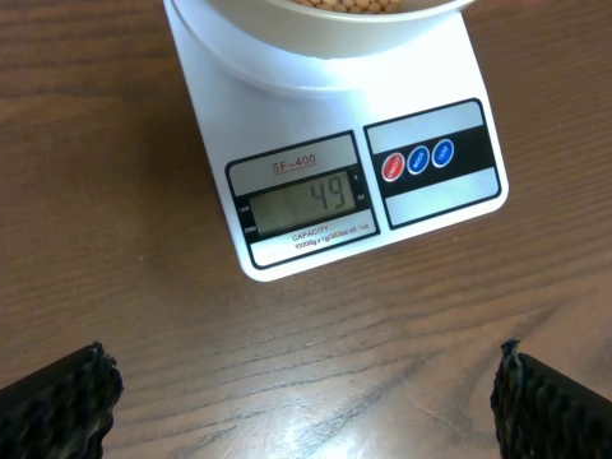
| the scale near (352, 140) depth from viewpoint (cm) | 21.0 |
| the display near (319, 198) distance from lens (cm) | 20.9 |
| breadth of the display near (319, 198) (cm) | 1.9 |
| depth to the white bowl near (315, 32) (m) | 0.141 |
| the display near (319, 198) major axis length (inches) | 2.0 |
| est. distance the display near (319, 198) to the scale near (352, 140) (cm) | 3.4 |
